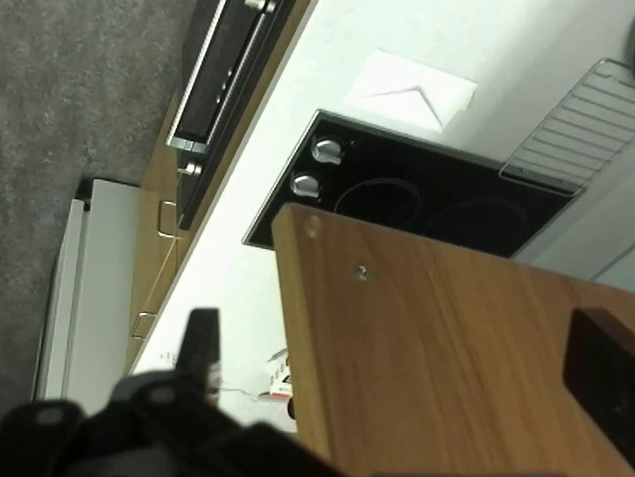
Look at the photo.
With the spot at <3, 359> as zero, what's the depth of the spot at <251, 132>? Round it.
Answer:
-7 feet
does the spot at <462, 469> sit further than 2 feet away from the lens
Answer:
no
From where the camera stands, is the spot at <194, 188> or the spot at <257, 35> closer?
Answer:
the spot at <257, 35>
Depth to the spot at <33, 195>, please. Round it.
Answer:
7 feet
